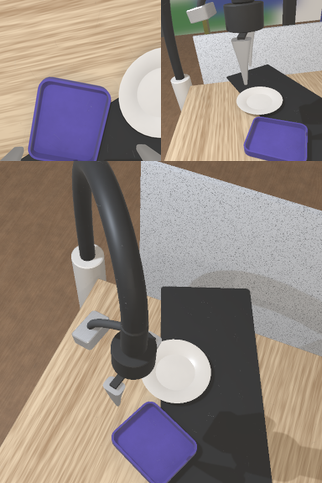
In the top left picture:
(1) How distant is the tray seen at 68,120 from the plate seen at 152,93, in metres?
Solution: ~0.166 m.
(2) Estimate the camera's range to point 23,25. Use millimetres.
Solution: ~321 mm.
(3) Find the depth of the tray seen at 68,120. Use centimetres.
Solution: ~35.1 cm.
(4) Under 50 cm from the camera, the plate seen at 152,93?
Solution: Yes.
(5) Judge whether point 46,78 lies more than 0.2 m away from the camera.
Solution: Yes.
